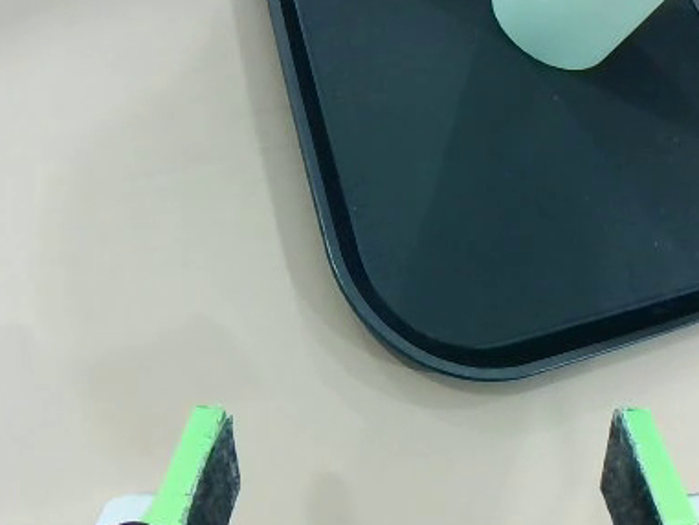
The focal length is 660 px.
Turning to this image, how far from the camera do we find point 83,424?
21.2 centimetres

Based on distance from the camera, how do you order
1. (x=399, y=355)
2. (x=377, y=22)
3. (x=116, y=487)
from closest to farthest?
(x=116, y=487) → (x=399, y=355) → (x=377, y=22)

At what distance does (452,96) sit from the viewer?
10.91 inches

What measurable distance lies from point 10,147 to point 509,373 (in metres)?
0.211

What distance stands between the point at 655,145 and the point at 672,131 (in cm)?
1.7

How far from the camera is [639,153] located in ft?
0.942

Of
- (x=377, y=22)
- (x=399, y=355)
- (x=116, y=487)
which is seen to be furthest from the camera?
(x=377, y=22)

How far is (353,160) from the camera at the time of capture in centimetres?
25.8

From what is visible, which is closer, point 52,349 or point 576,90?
point 52,349

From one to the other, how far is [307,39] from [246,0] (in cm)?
3.7

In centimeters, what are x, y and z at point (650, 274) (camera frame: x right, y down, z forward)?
(12.9, 0.6, 26.6)

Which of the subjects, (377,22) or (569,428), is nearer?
(569,428)

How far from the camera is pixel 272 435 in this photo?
0.223 metres

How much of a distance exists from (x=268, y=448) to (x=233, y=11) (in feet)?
0.605

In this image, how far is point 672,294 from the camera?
0.265 metres

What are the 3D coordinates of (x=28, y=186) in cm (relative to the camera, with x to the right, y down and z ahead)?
(-12.5, -2.8, 23.5)

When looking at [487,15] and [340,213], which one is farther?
[487,15]

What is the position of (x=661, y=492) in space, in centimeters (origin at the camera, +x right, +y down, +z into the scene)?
(5.0, 3.8, 9.6)

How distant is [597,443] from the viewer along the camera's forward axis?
241 mm

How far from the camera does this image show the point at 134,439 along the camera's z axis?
8.43 inches

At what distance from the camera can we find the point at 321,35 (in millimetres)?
276

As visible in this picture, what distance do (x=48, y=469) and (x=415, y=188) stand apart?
0.173 metres

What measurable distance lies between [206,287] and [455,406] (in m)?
0.100
